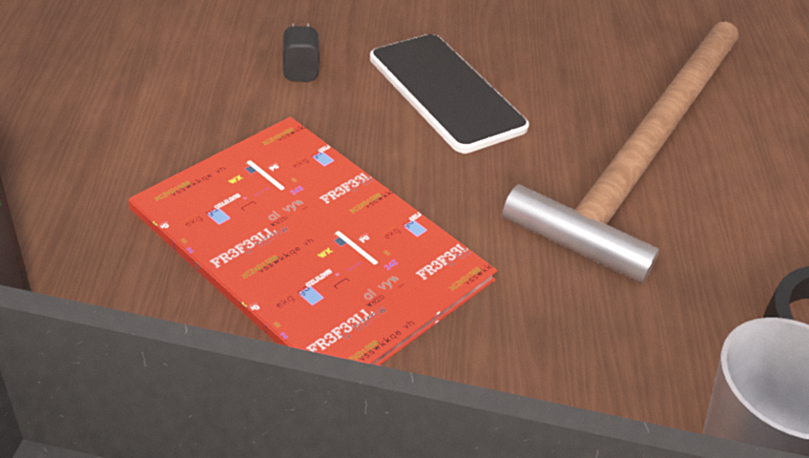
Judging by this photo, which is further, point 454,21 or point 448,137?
point 454,21

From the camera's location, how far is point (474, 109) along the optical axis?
0.794m

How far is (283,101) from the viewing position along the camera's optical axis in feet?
2.600

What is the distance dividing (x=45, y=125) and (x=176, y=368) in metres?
0.352

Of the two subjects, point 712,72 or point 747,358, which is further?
point 712,72

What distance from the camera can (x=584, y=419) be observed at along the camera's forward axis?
0.447m

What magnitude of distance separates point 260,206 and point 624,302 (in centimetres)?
26.2

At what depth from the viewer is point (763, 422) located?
0.507 metres

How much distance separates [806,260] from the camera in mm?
712

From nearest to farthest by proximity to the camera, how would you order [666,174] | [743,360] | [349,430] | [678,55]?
[349,430], [743,360], [666,174], [678,55]

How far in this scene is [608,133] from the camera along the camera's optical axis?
2.626 ft

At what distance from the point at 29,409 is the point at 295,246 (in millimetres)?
207

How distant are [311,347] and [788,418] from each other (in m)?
0.292

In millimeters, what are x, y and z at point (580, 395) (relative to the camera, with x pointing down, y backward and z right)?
(104, -606, 110)

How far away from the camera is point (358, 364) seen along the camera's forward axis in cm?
45.8

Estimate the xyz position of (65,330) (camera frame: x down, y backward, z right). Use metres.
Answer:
(0.049, -0.467, -0.163)

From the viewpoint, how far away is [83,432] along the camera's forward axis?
0.528m

